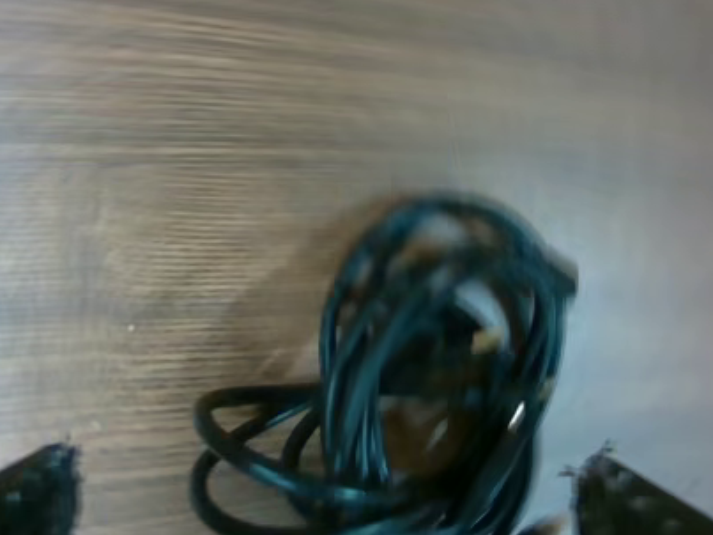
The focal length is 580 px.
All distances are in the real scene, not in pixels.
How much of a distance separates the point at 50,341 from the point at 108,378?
2.1cm

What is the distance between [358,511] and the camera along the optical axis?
0.569 ft

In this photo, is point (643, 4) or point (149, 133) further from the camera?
point (643, 4)

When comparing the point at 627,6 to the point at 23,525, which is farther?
the point at 627,6

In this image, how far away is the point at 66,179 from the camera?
0.18 meters

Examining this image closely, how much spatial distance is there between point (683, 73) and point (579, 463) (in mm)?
191

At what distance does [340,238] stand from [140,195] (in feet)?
0.23

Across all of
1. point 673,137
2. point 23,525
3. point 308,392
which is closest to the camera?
point 23,525

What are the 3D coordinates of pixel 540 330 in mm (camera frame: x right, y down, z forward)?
(69, 24, 218)

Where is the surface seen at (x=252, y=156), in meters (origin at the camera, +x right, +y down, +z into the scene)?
(-0.036, -0.038, 0.199)

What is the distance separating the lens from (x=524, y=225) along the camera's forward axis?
0.24 metres

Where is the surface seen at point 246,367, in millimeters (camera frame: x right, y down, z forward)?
(-39, 35, 200)

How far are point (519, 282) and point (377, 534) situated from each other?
103 mm

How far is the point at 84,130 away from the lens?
17.8 centimetres

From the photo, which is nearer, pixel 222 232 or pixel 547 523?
pixel 222 232

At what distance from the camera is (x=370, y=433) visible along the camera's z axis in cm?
18.3

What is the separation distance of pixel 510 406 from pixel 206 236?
0.402 feet

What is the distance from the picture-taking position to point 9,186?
170 millimetres

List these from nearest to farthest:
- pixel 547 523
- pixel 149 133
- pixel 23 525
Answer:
pixel 23 525, pixel 149 133, pixel 547 523

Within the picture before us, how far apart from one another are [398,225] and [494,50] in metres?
0.09

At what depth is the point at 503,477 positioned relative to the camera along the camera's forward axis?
0.20 m

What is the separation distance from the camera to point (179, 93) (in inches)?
7.43

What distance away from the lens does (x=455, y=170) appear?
231mm
